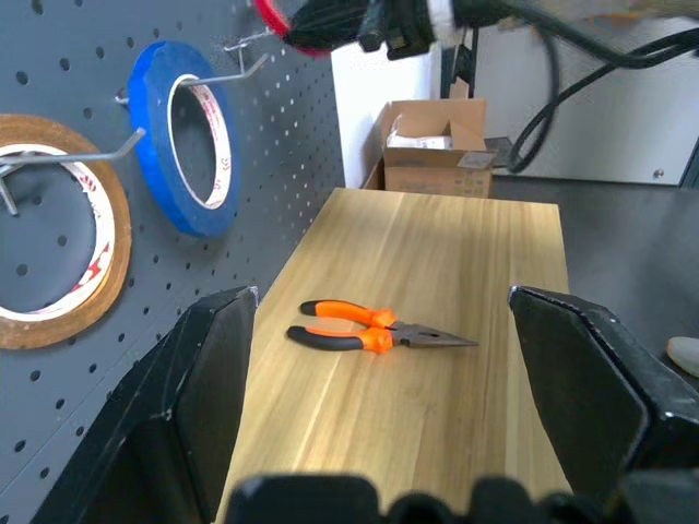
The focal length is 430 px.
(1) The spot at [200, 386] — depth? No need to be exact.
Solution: Approximately 69 millimeters
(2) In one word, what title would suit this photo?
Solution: Workbench
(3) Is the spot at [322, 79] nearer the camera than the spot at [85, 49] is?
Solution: No
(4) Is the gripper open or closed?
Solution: It is open
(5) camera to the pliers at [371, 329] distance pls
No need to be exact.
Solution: Approximately 373 millimeters
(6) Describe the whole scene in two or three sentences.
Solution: A pair of pliers with orange and black handles lies on a light wooden surface, between the black fingers of a gripper. To the left, rolls of blue and brown tape hang from hooks on a grey pegboard. An open cardboard box and some black cables can be seen in the background.
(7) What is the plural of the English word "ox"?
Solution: Oxen
